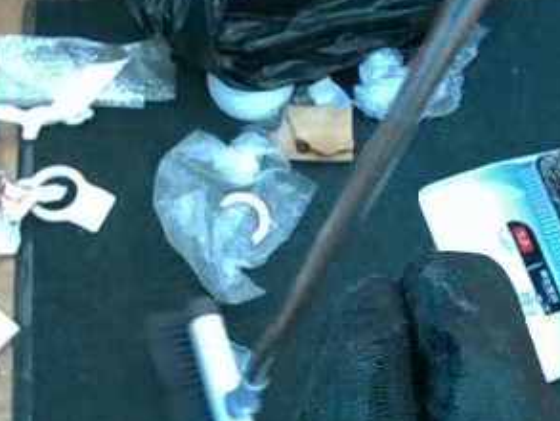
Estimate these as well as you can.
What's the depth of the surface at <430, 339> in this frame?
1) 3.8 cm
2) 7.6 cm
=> 2
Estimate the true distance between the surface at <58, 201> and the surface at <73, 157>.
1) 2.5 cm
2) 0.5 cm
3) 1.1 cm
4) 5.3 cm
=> 4
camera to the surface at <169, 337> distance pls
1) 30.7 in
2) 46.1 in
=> 1
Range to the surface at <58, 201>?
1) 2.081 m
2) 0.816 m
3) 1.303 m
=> 2
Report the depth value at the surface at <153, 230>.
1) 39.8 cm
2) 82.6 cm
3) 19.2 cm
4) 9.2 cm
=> 2
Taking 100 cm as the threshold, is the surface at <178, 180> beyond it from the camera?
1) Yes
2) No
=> 2
